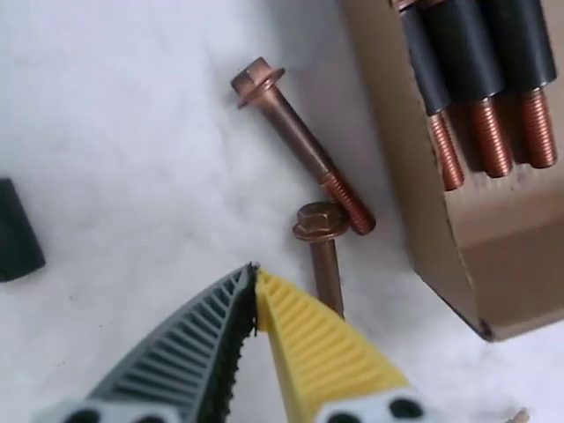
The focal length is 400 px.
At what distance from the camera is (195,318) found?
103mm

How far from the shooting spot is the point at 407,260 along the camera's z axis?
0.173 m

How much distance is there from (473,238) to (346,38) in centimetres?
9.9

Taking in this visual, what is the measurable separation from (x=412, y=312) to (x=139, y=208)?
0.126 m

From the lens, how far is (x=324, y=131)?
165mm

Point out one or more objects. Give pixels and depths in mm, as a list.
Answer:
- copper-coloured flanged bolt (319, 224): 158 mm
- loose black sleeve (15, 232): 152 mm

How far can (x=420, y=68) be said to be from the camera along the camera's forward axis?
14.5cm

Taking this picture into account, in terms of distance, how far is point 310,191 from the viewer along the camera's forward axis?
0.167m

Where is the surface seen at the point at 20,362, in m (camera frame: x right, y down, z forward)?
(-0.117, 0.066, 0.176)

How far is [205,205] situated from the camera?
0.168 meters

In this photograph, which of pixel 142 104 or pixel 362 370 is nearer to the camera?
pixel 362 370

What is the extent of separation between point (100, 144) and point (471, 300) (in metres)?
0.149

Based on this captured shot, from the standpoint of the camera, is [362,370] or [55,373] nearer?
[362,370]

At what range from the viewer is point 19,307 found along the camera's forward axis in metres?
0.173

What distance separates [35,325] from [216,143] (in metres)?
0.112

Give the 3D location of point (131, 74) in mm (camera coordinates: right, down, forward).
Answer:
(-61, -56, 160)

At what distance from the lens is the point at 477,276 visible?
0.149 m

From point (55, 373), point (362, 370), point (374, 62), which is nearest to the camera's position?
point (362, 370)
